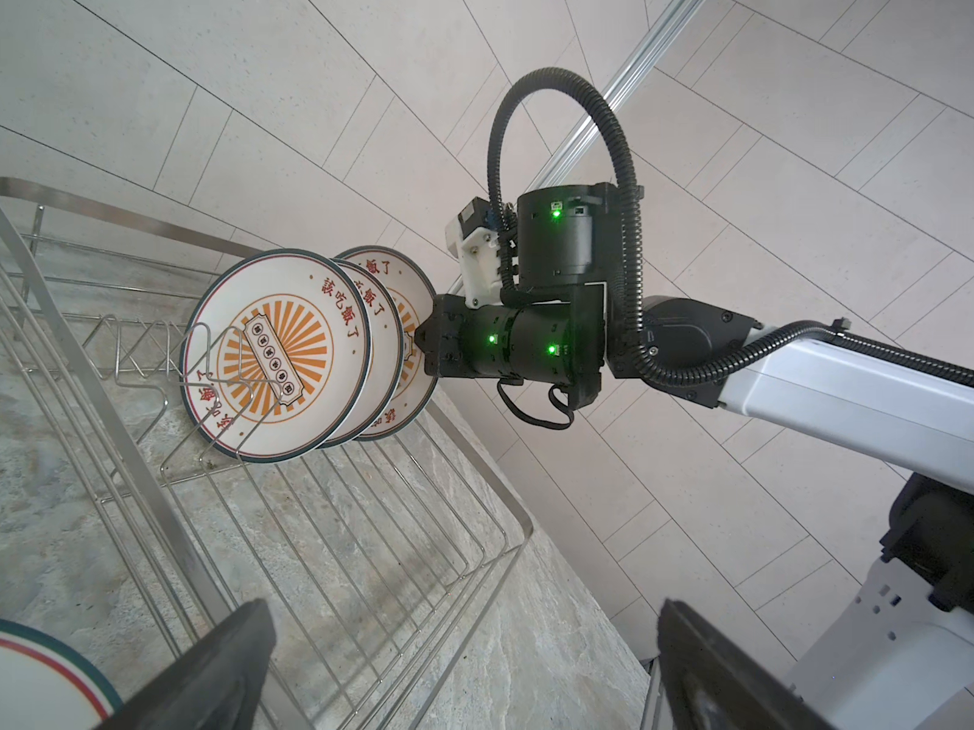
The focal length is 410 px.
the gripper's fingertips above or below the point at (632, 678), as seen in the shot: above
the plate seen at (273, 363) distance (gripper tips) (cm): 32.8
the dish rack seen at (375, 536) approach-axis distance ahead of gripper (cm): 25.9
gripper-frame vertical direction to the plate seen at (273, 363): down
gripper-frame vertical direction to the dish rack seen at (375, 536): down
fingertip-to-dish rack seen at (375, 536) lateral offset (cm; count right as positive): -8.8
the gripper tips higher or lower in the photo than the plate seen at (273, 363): lower
